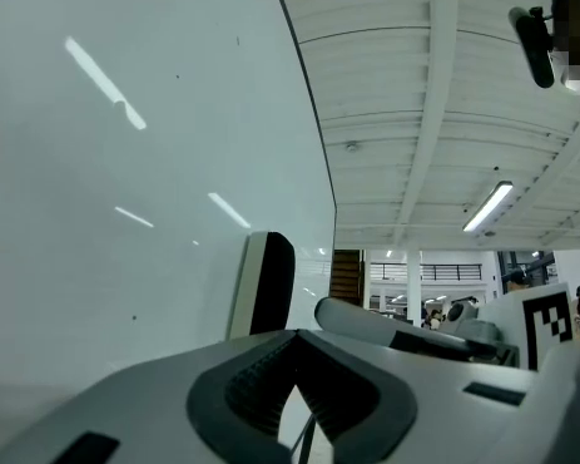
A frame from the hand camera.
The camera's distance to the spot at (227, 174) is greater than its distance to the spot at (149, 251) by 6 centimeters.
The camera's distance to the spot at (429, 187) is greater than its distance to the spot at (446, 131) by 72 centimeters.
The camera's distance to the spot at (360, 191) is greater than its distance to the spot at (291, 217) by 218 centimeters.
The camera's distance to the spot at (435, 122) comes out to 132 centimeters.
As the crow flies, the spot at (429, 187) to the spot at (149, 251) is 282 centimeters.
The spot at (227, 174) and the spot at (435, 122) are 202 centimeters apart.
